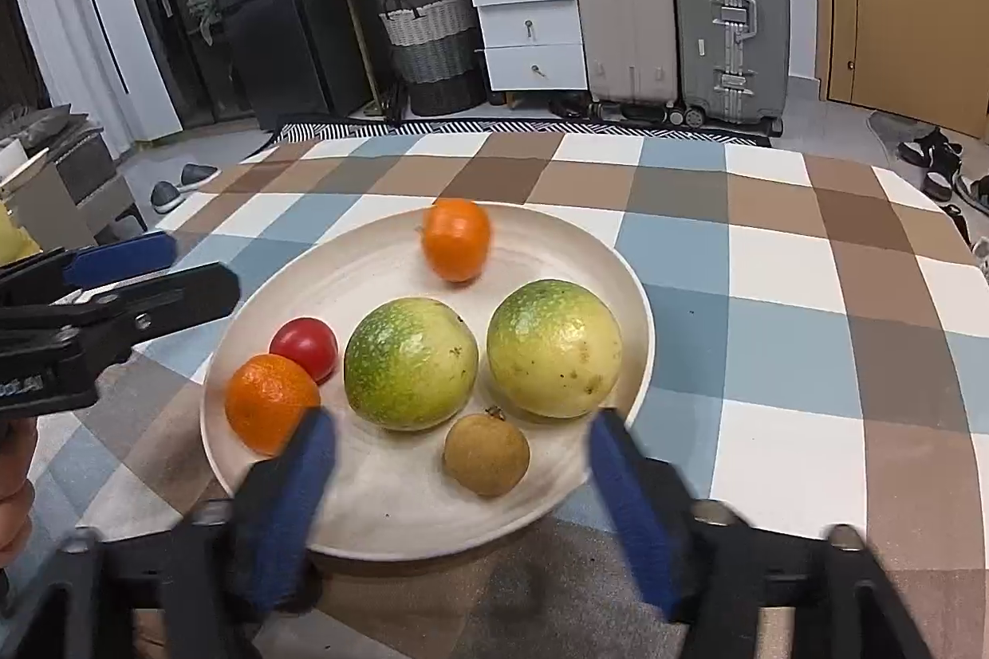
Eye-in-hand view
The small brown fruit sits 16.5 centimetres from the camera.
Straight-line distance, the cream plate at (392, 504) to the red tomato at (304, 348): 8.3 centimetres.
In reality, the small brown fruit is 3.2 centimetres wide.
